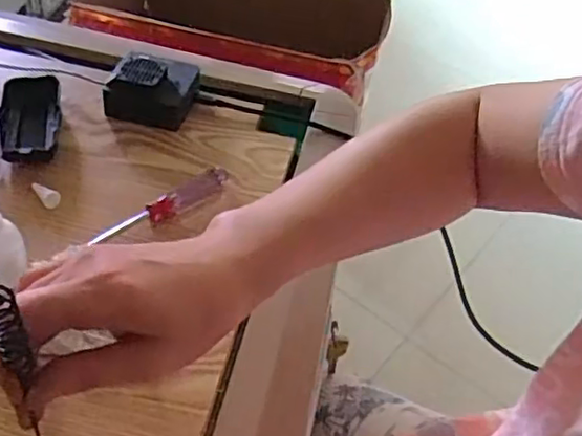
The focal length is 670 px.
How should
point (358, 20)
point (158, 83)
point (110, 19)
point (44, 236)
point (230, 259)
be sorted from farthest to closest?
point (358, 20), point (110, 19), point (158, 83), point (44, 236), point (230, 259)

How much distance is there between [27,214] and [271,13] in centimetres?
60.6

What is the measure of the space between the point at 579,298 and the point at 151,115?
1.913 feet

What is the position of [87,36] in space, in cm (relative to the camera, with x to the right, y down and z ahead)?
(-23.7, -21.2, 75.5)

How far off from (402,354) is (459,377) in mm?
123

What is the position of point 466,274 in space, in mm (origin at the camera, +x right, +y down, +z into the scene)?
(229, 73, 895)

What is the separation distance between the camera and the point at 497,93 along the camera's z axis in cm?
42.1

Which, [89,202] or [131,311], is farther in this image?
[89,202]

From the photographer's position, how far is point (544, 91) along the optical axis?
0.413 metres

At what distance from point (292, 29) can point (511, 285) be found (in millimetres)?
500

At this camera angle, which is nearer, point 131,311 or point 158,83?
point 131,311

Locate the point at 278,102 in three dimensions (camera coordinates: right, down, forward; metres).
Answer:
(-0.013, -0.121, 0.690)

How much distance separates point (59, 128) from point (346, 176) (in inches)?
13.58

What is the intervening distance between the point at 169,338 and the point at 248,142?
36.2 centimetres

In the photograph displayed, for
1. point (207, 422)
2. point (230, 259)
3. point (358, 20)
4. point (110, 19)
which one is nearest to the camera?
point (230, 259)

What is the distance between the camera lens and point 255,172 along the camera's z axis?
60.8cm

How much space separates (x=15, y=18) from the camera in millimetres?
750

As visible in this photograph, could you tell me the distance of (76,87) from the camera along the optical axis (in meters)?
0.649

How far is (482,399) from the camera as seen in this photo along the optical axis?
137.9 centimetres

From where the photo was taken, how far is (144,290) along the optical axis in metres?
0.289

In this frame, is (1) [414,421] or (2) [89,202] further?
(1) [414,421]

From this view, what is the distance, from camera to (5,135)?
0.589 m

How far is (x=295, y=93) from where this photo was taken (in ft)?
2.319
